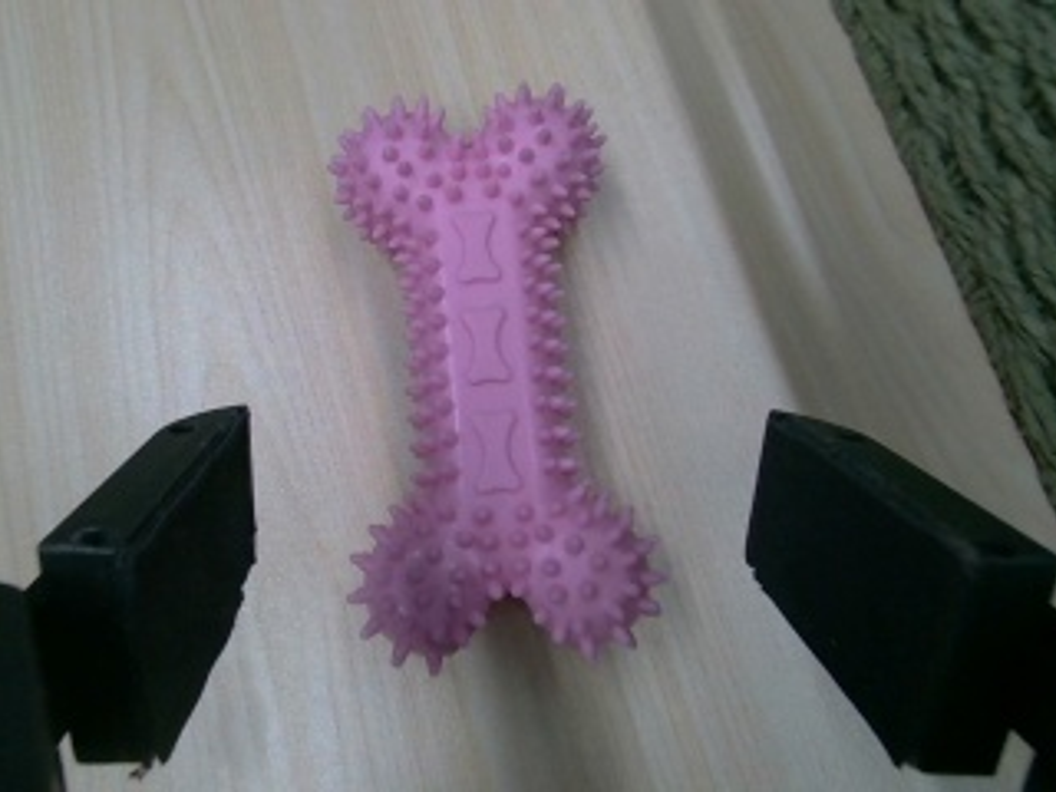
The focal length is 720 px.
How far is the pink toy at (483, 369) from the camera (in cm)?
14.6
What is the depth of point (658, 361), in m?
0.165
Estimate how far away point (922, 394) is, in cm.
15.8
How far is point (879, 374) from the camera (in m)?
0.159
